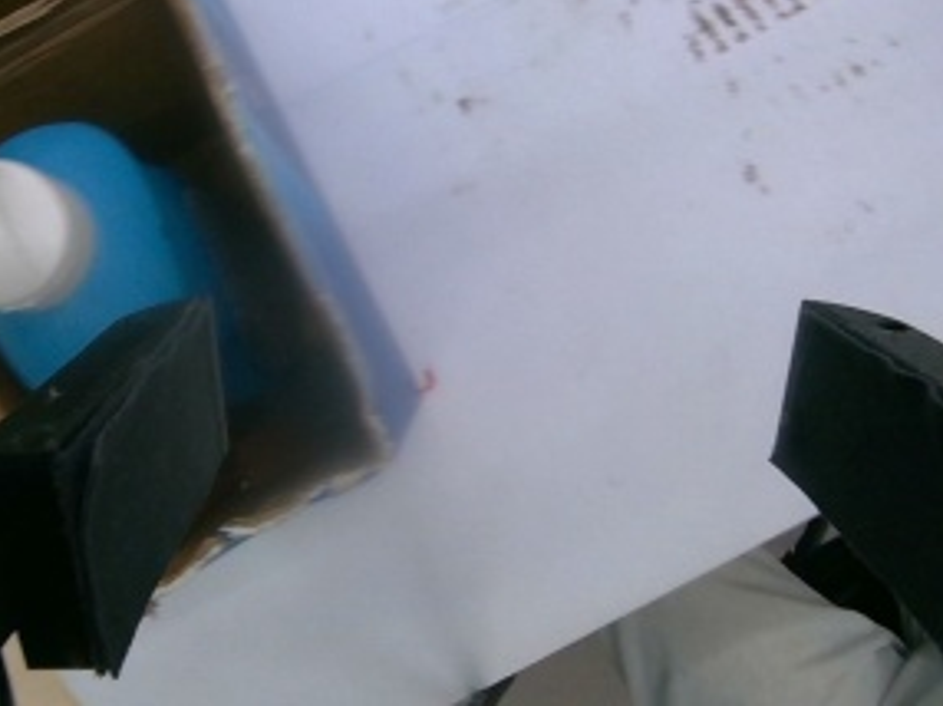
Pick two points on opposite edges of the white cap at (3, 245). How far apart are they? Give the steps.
Physical size ≈ 3.4 cm
Opposite edges: (3, 160), (3, 311)
Apparent size = 311 − 160 = 151 px
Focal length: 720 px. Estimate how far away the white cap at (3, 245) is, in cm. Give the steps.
Depth = focal length × physical size / apparent size = 720 × 3.4 / 151 = 16.2 cm
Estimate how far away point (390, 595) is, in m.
0.341
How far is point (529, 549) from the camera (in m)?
0.342
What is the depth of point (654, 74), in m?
0.347
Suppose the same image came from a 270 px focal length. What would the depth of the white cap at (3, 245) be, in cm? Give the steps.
Depth = focal length × physical size / apparent size = 270 × 3.4 / 151 = 6.1 cm
